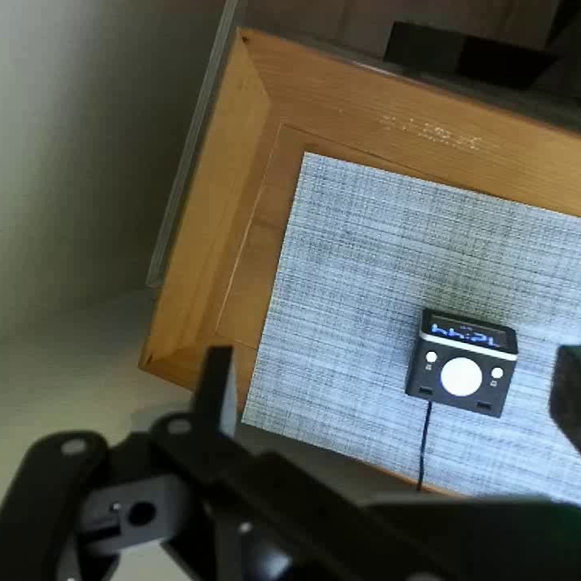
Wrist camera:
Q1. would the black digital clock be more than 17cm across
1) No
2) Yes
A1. 1

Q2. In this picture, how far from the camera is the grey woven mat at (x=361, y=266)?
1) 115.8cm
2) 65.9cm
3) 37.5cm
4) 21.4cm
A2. 2

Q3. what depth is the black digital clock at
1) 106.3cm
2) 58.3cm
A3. 2

